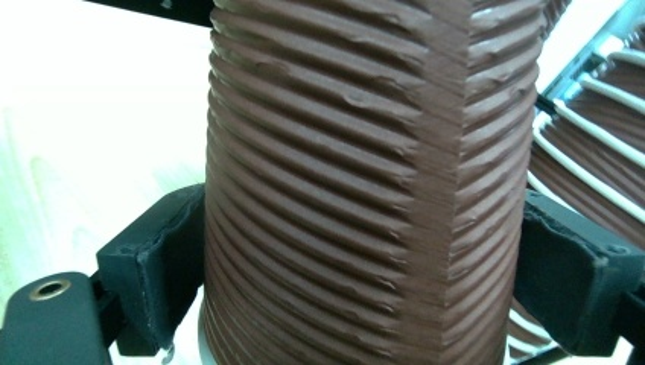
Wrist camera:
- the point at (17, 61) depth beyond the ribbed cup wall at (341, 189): 19.2 cm
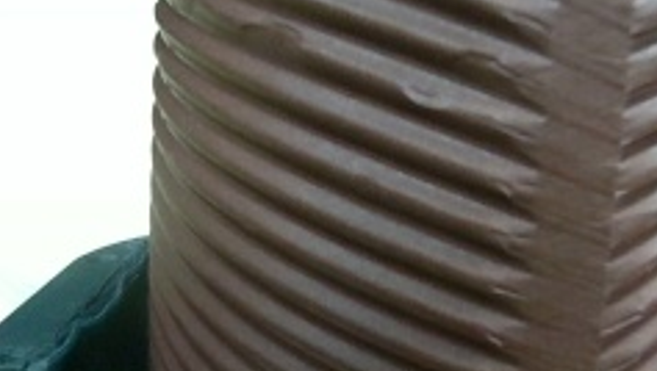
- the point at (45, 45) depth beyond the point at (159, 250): 36.2 cm
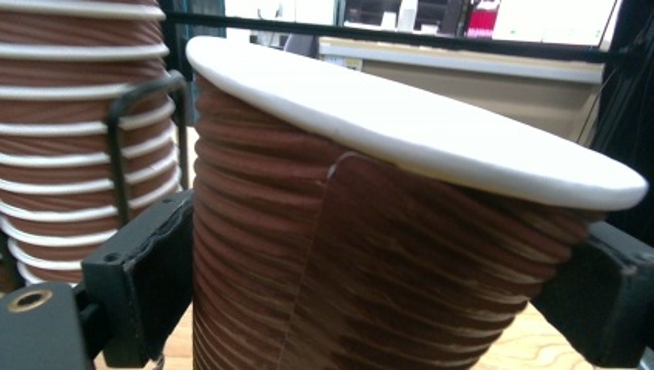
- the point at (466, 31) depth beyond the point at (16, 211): 158.4 cm
